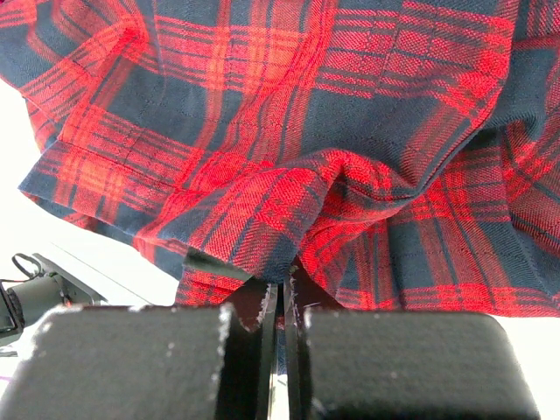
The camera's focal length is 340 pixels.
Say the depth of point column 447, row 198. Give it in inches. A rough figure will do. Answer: 6 inches
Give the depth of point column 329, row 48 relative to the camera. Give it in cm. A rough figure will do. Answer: 16 centimetres
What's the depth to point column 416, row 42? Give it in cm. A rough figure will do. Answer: 14 centimetres
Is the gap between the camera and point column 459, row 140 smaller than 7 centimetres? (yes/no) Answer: no
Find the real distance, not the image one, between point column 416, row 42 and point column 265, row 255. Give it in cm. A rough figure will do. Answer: 11 centimetres
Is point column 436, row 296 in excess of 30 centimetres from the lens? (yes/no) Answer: no
